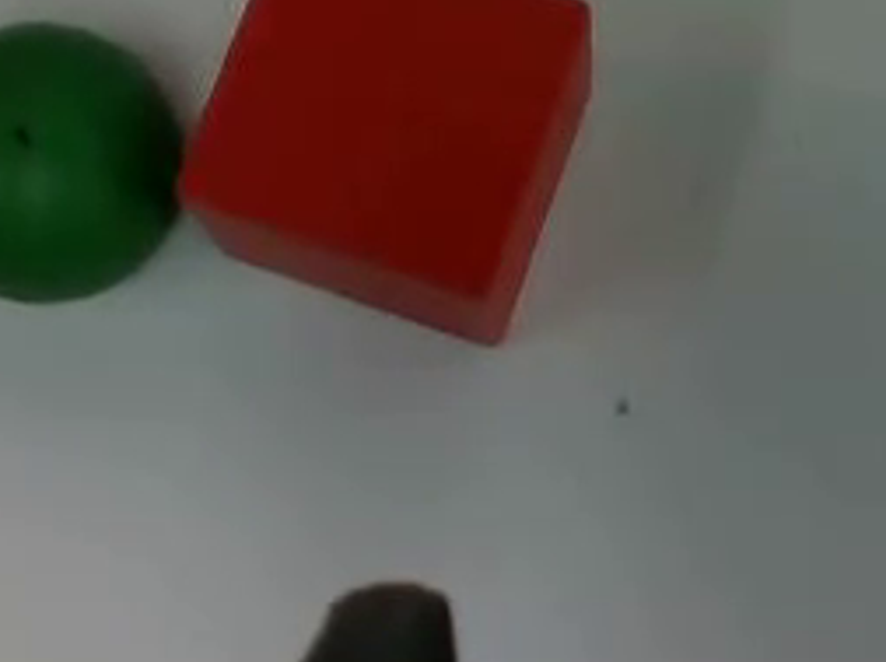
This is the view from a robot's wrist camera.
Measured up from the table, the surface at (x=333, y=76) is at 5 centimeters.
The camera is 35 centimeters above the table.
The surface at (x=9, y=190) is 4 centimeters above the table.
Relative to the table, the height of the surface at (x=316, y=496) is 0 centimeters.
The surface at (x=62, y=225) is 4 centimeters above the table.
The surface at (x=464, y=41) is 5 centimeters above the table.
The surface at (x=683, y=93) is 0 centimeters above the table.
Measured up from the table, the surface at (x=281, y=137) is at 5 centimeters.
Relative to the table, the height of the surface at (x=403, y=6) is 5 centimeters.
